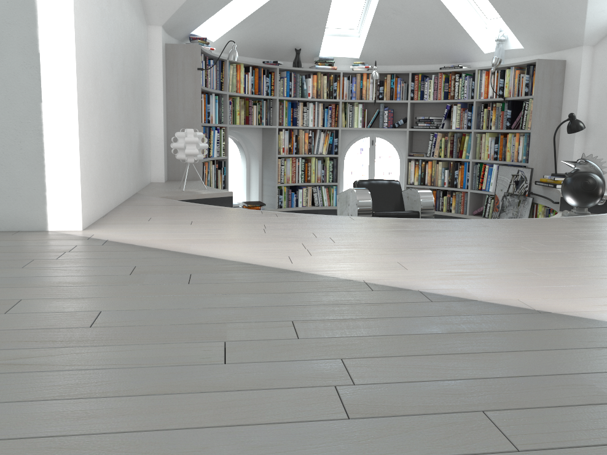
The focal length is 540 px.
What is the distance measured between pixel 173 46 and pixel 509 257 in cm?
421

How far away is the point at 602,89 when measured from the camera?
5.60m

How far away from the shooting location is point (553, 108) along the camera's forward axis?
19.9ft

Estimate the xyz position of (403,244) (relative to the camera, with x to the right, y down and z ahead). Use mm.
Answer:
(471, 78, 2573)

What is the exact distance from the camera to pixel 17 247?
7.72ft

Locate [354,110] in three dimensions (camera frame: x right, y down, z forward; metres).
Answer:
(0.71, -1.63, 7.57)

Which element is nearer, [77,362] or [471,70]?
[77,362]

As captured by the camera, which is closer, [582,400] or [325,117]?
[582,400]

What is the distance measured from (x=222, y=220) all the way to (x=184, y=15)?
2.93 meters

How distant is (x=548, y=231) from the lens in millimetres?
2996

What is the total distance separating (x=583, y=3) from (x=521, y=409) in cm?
515

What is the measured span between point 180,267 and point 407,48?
612 centimetres

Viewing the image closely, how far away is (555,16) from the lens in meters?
5.50

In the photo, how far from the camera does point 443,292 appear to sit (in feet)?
5.90

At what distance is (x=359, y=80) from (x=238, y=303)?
6.29 metres

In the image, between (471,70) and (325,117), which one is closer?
(471,70)

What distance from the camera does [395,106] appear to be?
771 cm

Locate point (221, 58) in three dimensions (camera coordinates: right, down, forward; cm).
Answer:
(-94, -194, 619)

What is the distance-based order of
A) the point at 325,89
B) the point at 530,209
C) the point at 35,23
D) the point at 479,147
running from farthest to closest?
the point at 325,89
the point at 479,147
the point at 530,209
the point at 35,23

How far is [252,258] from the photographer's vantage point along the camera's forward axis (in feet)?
7.33

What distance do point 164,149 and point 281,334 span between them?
424cm

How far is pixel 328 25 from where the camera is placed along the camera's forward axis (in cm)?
1985

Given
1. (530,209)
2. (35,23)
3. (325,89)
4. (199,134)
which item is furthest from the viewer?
(325,89)
